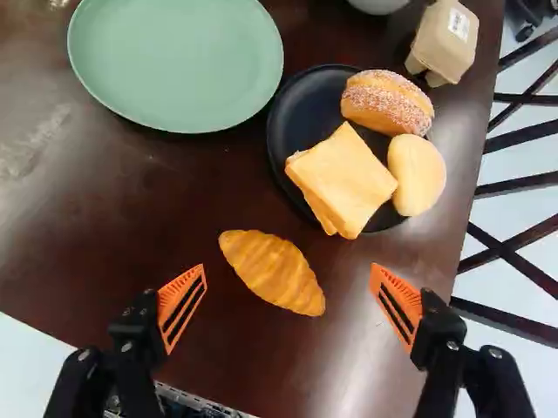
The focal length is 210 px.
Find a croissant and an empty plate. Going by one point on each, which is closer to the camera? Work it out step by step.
Croissant: pixel (274, 273), depth ≈ 21.2 cm
Empty plate: pixel (174, 62), depth ≈ 25.6 cm
Comparison: 21.2 < 25.6
Answer: croissant
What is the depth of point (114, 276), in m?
0.217
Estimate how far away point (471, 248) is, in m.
1.245
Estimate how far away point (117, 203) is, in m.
0.228
